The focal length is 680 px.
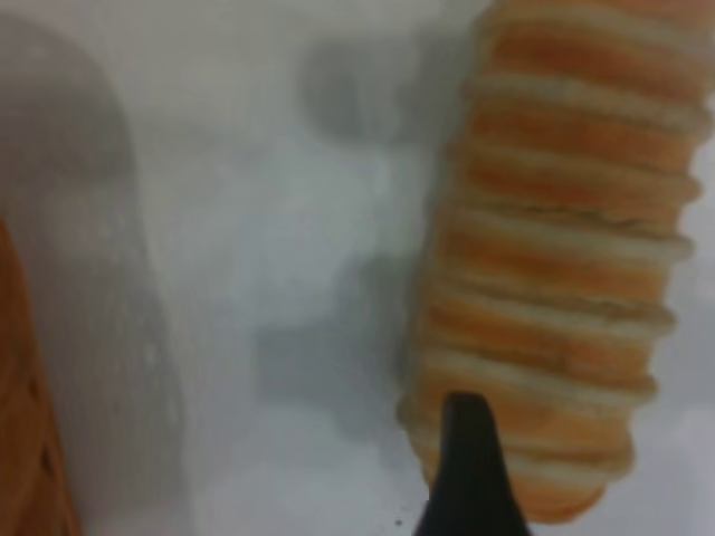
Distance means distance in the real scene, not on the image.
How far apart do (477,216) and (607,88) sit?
0.126 feet

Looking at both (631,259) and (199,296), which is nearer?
(631,259)

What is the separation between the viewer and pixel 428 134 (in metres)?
0.19

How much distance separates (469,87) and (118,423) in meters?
0.13

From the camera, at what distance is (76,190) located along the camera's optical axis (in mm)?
187

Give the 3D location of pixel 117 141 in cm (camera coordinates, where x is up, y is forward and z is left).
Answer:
(3.6, 18.6, 6.3)

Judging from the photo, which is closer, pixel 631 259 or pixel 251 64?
pixel 631 259

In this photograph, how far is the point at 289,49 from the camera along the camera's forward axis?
0.607 feet

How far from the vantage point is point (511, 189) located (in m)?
0.15

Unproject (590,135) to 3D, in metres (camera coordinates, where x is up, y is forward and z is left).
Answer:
(0.030, 0.149, -0.052)

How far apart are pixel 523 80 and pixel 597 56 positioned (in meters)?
0.02

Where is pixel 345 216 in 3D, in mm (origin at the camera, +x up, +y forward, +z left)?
(16, 192, 2)

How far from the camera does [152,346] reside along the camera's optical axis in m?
0.19

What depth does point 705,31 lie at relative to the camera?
0.501 ft

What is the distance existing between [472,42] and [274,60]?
5.4 cm

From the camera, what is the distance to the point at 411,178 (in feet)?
0.63

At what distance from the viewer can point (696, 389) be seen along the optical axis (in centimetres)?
20.4

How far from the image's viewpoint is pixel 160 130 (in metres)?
0.19

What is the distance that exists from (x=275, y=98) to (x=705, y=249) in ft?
0.43

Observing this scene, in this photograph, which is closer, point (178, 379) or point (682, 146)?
point (682, 146)

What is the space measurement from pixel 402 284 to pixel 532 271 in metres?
0.05
